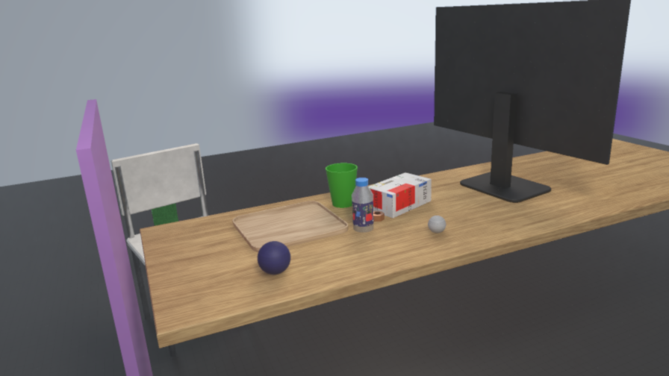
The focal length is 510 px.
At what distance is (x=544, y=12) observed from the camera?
1274mm

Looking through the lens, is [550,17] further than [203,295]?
Yes

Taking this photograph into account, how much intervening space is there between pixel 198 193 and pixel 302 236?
1.521m

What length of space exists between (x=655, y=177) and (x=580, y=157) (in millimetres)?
428

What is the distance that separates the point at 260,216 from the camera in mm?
1383

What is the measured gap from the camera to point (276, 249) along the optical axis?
1.049m

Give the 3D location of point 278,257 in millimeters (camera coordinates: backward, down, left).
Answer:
(-1044, 143, 114)

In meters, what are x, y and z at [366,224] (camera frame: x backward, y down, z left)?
(-1.254, 0.089, -0.078)

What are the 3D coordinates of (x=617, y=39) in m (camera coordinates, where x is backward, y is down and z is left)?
(-1.137, -0.331, -0.628)

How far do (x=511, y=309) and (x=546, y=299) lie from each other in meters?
0.223

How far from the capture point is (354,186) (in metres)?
1.414

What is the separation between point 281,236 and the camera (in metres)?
1.253

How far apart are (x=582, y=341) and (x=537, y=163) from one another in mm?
1044

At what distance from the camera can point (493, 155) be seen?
4.863 ft

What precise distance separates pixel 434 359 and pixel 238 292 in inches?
57.23

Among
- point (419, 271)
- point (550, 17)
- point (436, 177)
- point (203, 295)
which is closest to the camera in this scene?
point (203, 295)

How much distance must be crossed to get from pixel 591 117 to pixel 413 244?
0.530m

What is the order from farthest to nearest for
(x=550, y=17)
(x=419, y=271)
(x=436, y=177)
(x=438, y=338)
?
(x=438, y=338) > (x=436, y=177) > (x=550, y=17) > (x=419, y=271)

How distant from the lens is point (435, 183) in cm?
157.9

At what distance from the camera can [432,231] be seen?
4.020ft

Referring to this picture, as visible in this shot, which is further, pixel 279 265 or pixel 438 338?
pixel 438 338

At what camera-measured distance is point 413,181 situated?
55.15 inches
